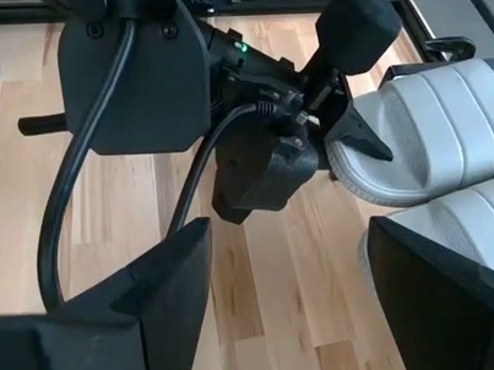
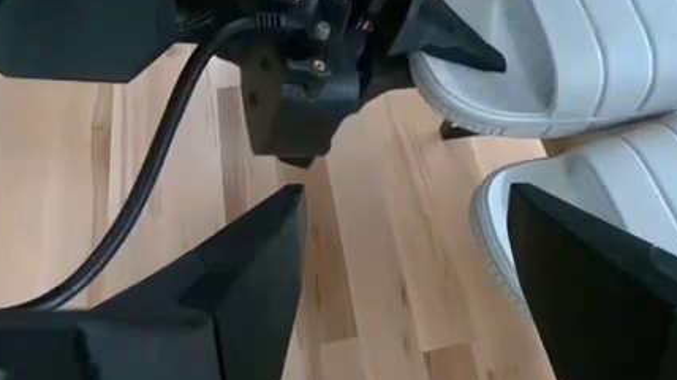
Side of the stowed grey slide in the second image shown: right.
